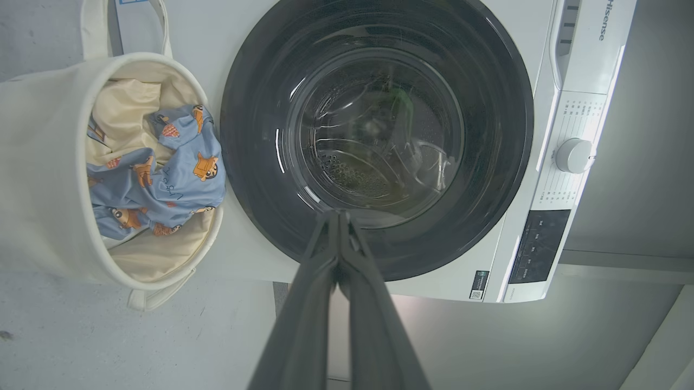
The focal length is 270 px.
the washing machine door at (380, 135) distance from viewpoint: 475 mm
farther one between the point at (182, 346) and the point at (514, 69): the point at (182, 346)
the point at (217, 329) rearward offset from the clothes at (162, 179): 578 mm
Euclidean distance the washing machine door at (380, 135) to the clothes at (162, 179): 338 mm
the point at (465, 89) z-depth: 408 mm
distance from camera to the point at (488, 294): 528 mm
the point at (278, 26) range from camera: 381 mm
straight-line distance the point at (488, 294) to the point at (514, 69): 417 mm
